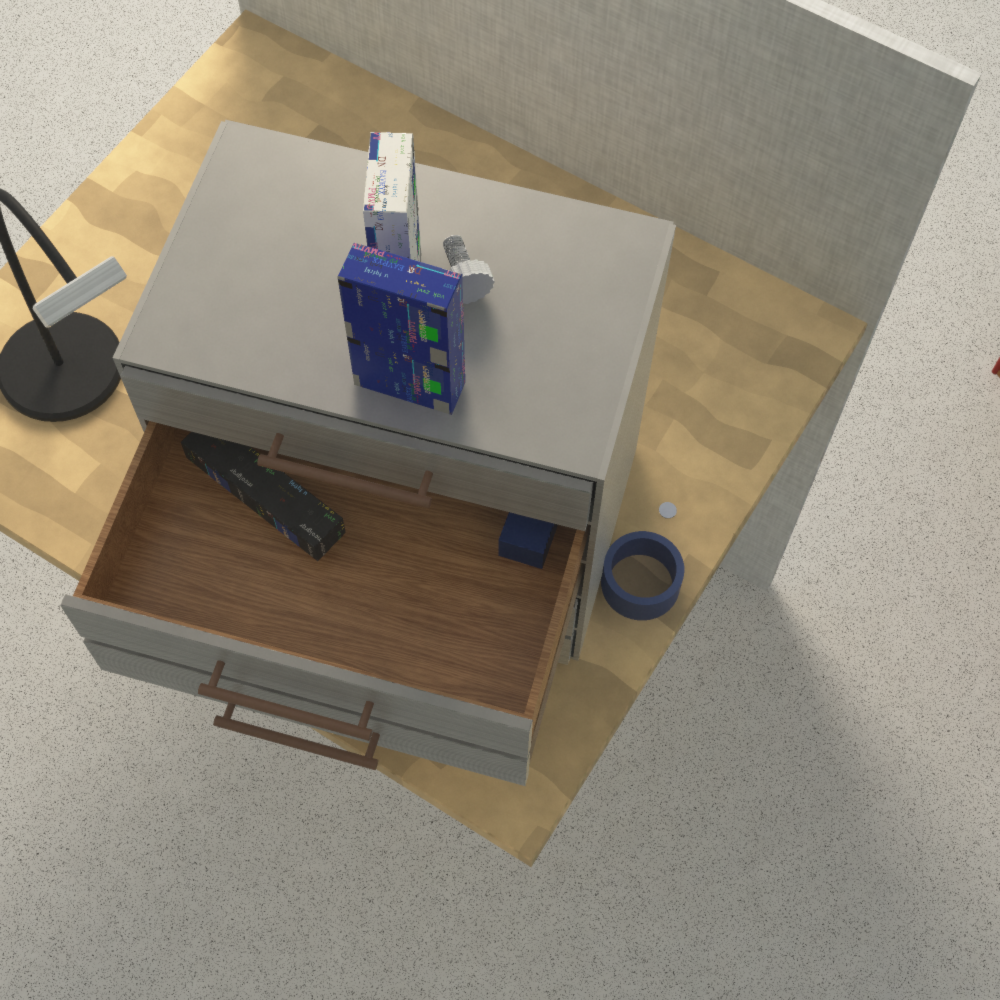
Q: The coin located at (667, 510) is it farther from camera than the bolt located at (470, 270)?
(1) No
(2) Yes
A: 2
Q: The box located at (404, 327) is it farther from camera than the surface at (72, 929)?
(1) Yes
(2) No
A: 2
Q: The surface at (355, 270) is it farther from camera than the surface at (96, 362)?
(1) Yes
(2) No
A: 2
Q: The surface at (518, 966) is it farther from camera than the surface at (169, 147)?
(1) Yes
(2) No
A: 1
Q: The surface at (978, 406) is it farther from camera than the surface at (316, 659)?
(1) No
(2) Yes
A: 2
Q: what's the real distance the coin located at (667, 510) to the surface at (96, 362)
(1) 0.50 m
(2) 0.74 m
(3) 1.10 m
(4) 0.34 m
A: 2
